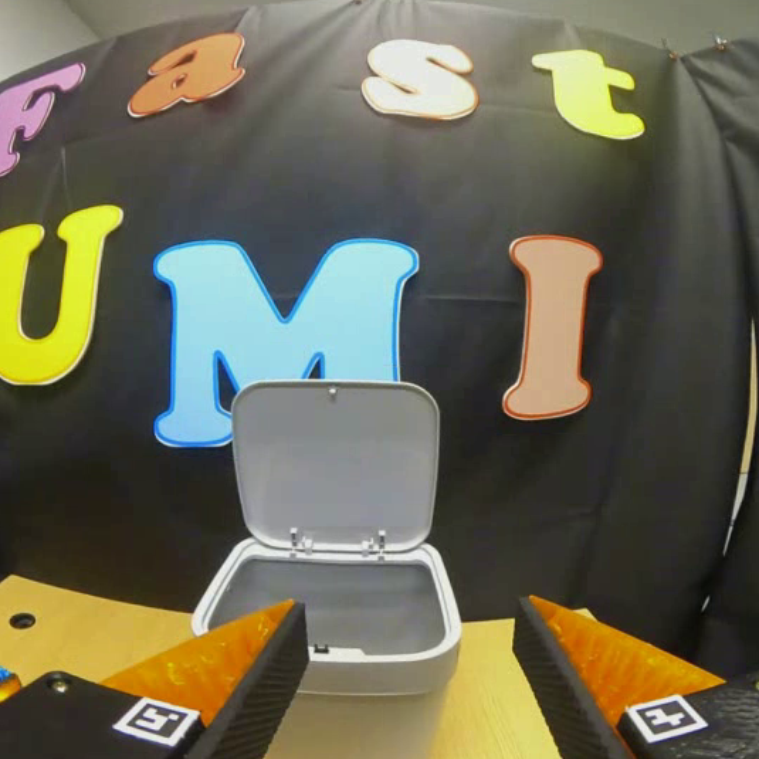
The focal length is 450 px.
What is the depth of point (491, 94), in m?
0.543
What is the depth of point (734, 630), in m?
0.518
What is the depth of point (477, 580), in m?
0.678
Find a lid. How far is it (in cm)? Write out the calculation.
Position in the image: (332, 441)
Edge pixels: (236, 466), (436, 466)
Size in the image = 436 − 236 = 200 px
True size ≈ 18.6 cm
Depth = focal length × true size ÷ size in the image = 450 × 18.6 ÷ 200 = 41.9 cm
